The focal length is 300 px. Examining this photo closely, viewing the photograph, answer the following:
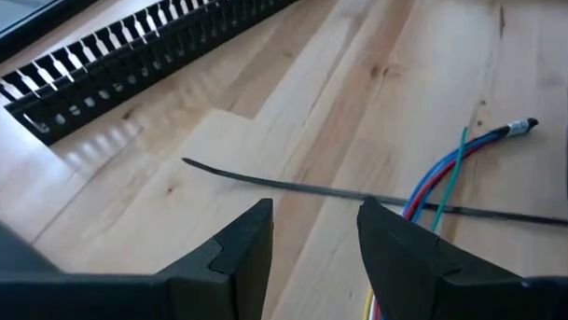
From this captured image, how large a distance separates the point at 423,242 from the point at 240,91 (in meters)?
0.246

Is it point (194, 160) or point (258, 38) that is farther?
point (258, 38)

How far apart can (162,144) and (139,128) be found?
33 millimetres

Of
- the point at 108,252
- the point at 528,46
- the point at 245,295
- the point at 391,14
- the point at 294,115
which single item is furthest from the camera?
the point at 391,14

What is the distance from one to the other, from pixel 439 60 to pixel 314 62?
0.408 ft

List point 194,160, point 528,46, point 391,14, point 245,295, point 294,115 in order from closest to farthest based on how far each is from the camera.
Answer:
point 245,295, point 194,160, point 294,115, point 528,46, point 391,14

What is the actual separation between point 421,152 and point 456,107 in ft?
0.207

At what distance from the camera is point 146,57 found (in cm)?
28.6

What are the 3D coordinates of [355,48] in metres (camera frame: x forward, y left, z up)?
(0.319, -0.076, 0.118)

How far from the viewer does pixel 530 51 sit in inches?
11.75

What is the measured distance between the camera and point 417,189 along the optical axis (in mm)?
215

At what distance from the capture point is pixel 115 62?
0.876 feet

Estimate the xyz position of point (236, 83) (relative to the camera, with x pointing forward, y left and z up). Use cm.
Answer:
(29.8, 4.7, 7.5)

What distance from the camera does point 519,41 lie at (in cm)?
30.8

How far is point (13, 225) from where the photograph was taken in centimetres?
22.1

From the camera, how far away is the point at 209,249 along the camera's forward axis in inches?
2.66

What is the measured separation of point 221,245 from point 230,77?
25.8cm

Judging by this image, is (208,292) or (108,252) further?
(108,252)

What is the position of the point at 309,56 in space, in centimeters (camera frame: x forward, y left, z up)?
(31.6, -2.6, 10.8)

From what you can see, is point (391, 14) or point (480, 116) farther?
point (391, 14)

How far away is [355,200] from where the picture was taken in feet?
0.708

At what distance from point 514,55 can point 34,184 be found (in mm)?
450

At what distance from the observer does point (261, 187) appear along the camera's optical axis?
0.743 ft
